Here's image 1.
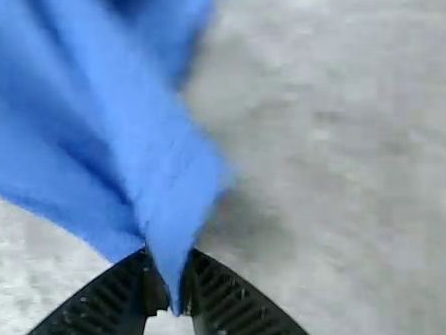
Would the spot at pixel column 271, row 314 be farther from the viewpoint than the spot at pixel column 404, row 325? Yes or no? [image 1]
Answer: No.
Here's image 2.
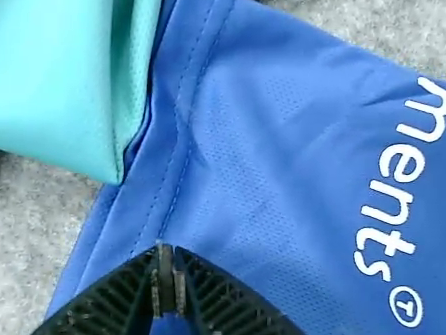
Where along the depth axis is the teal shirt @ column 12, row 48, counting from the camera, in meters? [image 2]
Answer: Roughly 0.114 metres.
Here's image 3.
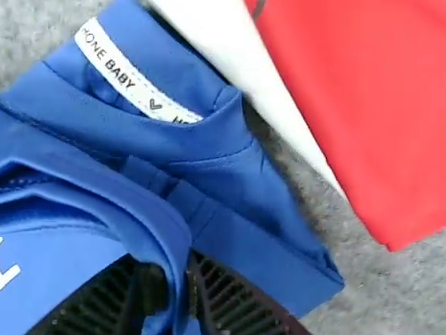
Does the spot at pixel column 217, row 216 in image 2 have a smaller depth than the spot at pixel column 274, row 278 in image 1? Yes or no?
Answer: Yes.
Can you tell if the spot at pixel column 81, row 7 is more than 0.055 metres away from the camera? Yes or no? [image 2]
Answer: Yes.
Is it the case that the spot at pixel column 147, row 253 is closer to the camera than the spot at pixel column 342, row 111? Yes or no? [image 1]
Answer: Yes.
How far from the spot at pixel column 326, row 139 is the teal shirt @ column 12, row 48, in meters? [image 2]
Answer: Roughly 0.092 metres.
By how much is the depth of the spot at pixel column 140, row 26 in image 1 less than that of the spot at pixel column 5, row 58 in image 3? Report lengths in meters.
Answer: 0.032 metres.
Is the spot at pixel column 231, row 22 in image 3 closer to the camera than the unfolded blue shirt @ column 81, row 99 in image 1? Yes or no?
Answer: No.
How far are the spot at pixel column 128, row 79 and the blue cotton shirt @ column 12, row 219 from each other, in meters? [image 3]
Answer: Roughly 0.068 metres.
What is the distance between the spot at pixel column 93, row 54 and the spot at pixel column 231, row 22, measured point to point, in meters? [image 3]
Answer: Roughly 0.055 metres.
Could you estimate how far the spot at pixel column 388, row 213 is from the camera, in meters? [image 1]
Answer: Roughly 0.163 metres.
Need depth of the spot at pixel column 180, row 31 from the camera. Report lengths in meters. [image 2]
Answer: Roughly 0.137 metres.
